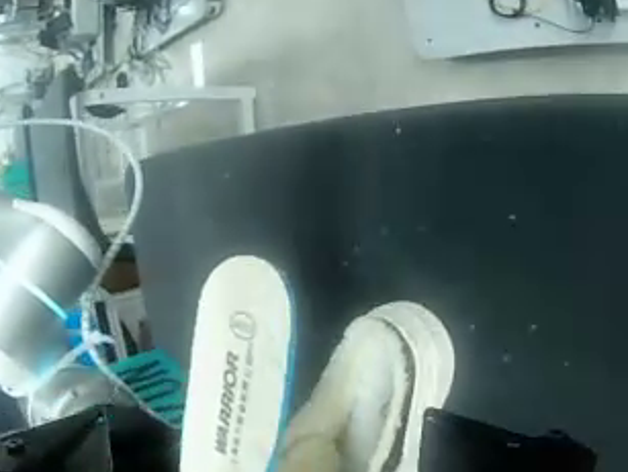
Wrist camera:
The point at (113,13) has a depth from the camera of 2519 millimetres.
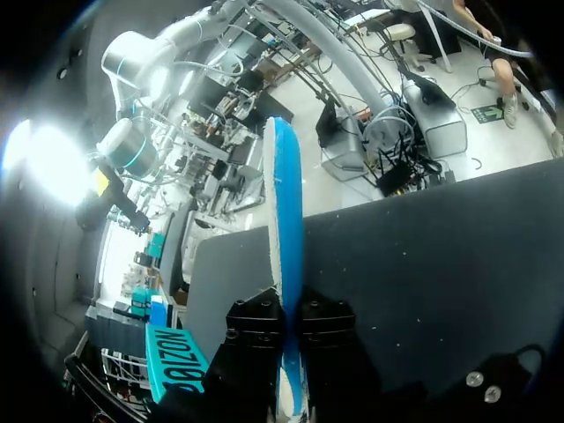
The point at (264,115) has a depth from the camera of 1770 millimetres.
